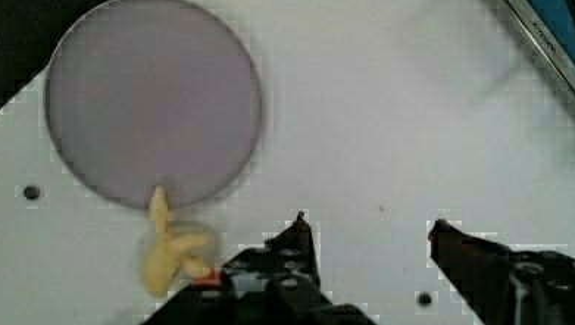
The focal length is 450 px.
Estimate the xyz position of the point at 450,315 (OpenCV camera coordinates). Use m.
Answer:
(0.184, 0.172, 0.515)

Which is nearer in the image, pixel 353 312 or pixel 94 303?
pixel 353 312

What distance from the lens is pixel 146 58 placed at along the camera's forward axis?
0.49 meters

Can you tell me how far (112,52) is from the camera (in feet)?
1.61

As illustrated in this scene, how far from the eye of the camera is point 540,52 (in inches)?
20.24

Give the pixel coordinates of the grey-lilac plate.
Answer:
(153, 99)

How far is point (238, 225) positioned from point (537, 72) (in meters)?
0.39

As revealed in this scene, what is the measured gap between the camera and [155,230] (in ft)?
1.68

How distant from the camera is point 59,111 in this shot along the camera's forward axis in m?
0.49

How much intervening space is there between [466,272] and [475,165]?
1.310 ft

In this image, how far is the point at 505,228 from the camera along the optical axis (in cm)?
51.7

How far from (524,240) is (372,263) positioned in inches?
6.82

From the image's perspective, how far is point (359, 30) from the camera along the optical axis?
0.53 metres

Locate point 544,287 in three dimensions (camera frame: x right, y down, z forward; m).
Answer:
(0.064, 0.031, 0.113)

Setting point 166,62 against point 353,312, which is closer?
point 353,312

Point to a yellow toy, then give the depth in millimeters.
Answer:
(168, 253), 492 millimeters

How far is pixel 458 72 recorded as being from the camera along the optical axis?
52.6cm

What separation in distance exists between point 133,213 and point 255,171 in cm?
14.6
